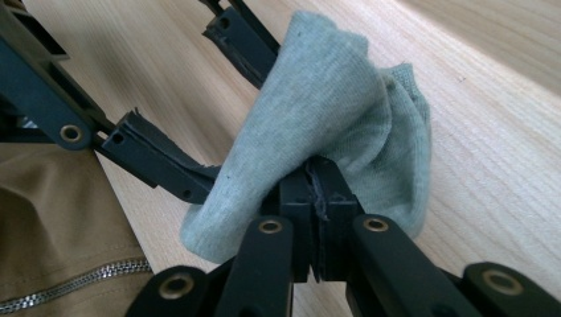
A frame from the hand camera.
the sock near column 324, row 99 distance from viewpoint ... 7.7 centimeters.
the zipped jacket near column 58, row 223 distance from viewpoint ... 17.0 centimeters.
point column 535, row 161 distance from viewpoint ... 10.7 centimeters.
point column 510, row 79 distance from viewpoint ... 11.8 centimeters.
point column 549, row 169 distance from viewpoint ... 10.5 centimeters.
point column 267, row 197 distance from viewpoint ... 7.8 centimeters.
